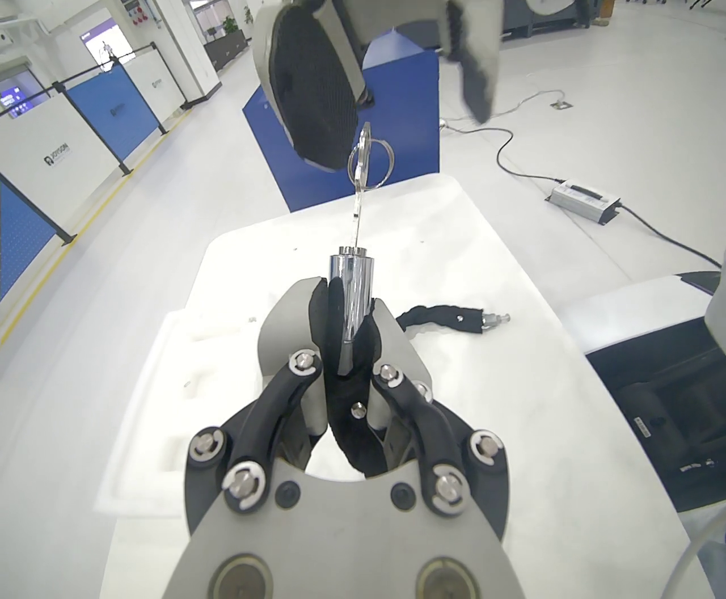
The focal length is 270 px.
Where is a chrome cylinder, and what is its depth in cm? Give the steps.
Pixel: (351, 265)
Edges: (345, 374), (352, 247)
Size in pixels = √((352 − 345)² + (374 − 247)²) = 127 px
Real size ≈ 5.4 cm
Distance from the camera = focal length × real size / size in pixels = 270 × 5.4 / 127 = 11.5 cm
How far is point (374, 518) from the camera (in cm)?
5.5
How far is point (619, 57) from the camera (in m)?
2.19
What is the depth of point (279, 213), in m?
1.78
